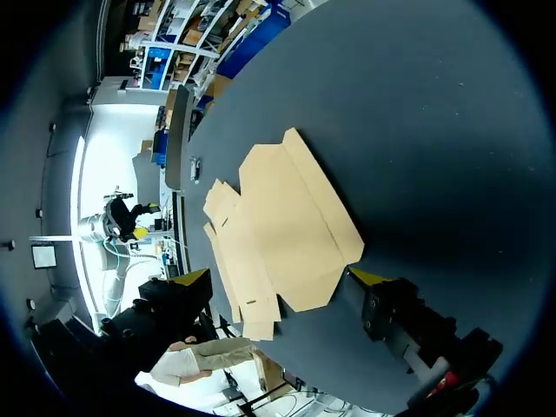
Q: Which is closer to the camera if you compare the box at (278,229) and the spot at (206,201)?
A: The box at (278,229).
Q: Who's closer to the camera, the spot at (180,284) or the spot at (219,71)?
A: The spot at (180,284).
Q: how far away is the spot at (341,144) from the camera in this shot
A: About 0.187 m.
Q: Would the spot at (260,103) be more than 0.13 m from the camera in this shot?
A: Yes.
Q: Is the spot at (324,200) or the spot at (188,108) the nearer one?
A: The spot at (324,200).
